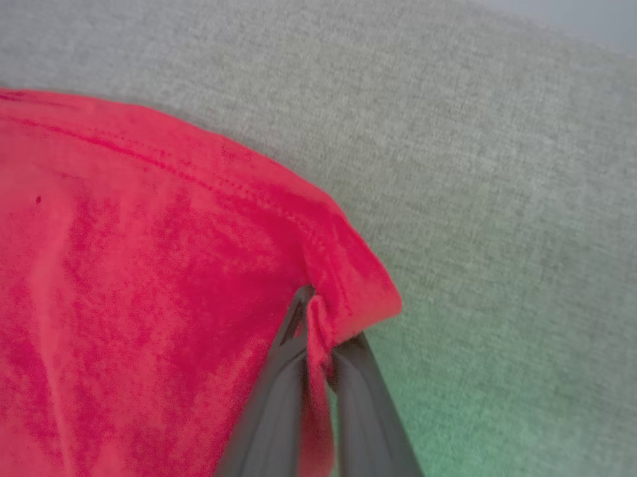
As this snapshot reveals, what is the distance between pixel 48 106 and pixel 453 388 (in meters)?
0.159

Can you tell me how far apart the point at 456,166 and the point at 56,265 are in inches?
5.11

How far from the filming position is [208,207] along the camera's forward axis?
0.326 feet

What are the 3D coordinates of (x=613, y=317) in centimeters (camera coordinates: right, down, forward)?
(9.3, 2.5, 10.0)

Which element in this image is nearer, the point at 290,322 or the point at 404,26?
the point at 290,322

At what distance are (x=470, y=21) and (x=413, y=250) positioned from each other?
0.295ft

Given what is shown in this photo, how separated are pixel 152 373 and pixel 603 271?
14.1 cm

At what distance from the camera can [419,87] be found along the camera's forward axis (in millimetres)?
113

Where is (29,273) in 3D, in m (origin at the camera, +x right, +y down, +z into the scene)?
(-0.089, 0.011, 0.098)

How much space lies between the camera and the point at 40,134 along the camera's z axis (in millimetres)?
105

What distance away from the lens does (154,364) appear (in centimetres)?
9.4

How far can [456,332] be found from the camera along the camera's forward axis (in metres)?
0.101

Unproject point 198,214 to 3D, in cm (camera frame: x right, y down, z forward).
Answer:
(-3.7, -0.7, 10.0)

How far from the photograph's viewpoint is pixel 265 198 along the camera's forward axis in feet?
0.318

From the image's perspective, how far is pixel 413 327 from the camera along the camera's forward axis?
0.331ft

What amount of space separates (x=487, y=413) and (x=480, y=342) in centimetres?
2.1

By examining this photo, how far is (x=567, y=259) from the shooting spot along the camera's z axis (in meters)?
0.103

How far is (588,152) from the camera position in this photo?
0.108 metres

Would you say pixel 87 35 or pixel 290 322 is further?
pixel 87 35

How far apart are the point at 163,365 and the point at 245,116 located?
3.27 inches
